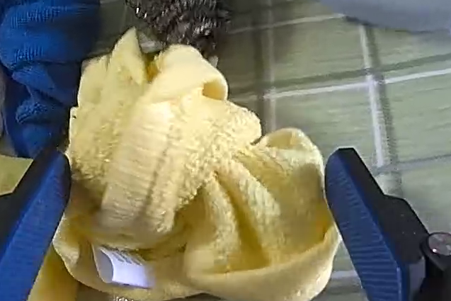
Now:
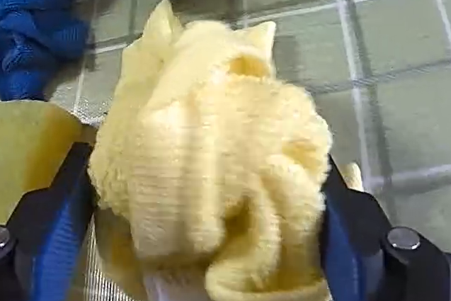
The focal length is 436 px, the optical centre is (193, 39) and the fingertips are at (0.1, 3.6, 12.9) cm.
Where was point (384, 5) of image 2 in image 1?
[415, 88]
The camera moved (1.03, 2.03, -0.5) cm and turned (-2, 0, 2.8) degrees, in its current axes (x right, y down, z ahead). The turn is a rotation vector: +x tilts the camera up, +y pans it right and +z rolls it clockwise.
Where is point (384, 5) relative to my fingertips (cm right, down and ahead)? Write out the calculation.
In image 1: (415, 88)
Lens distortion: too large to triangulate
Depth ≈ 14.4 cm
Right of the camera ≈ 6.8 cm
Down from the camera ≈ -1.2 cm
Offset = (right, down, depth) - fingertips = (6.8, -1.2, 14.4) - (0.1, 3.6, 12.9) = (6.7, -4.8, 1.5) cm
Between the fingers? no
